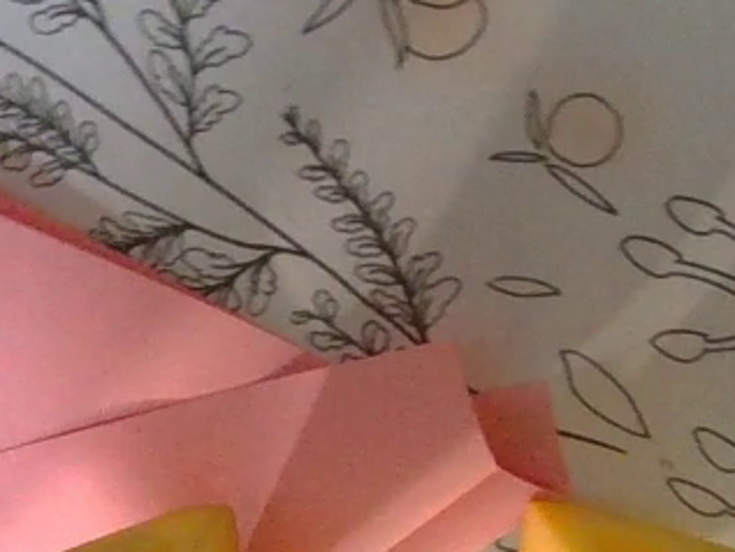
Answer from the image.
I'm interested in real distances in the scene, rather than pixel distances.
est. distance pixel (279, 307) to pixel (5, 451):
36 mm
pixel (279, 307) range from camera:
92 mm
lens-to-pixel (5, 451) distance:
101 mm
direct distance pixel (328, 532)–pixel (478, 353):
24 mm
